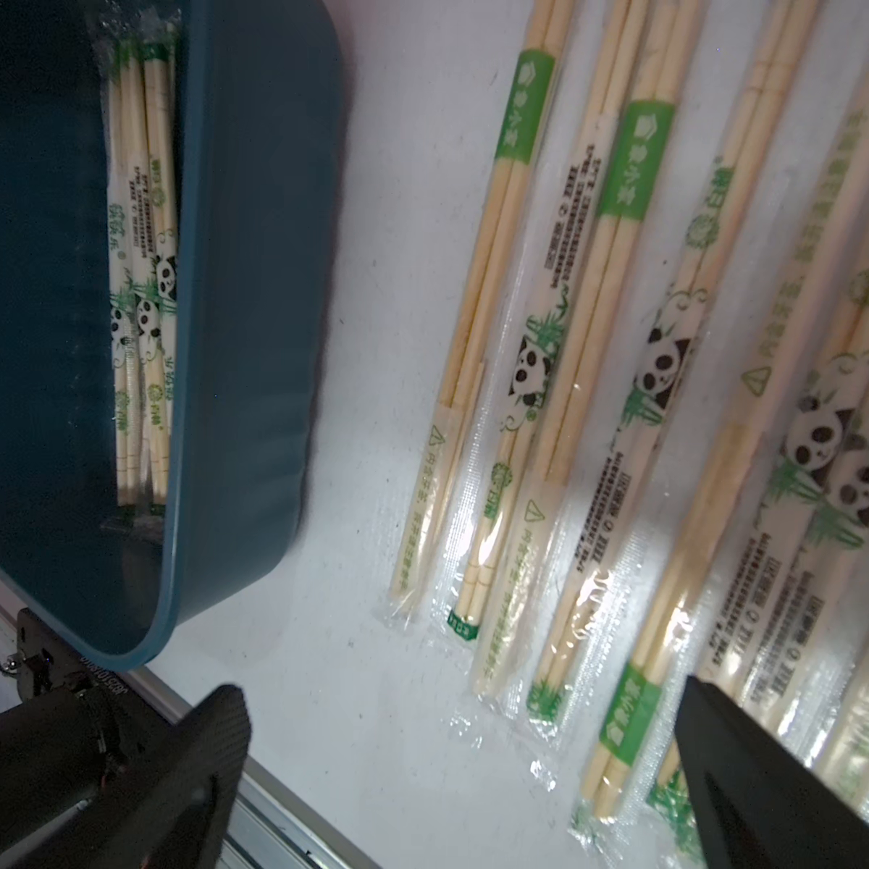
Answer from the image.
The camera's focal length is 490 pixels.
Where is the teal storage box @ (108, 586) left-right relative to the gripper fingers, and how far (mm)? Maybe 154 mm left.
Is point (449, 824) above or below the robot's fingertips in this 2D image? In the 2D image, point (449, 824) is below the robot's fingertips.
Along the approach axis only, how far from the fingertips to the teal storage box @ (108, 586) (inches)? 3.6 in along the approach axis.
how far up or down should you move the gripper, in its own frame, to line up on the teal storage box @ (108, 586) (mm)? Shift 57 mm down.
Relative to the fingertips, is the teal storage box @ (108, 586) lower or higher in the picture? In the picture, the teal storage box @ (108, 586) appears higher than the fingertips.
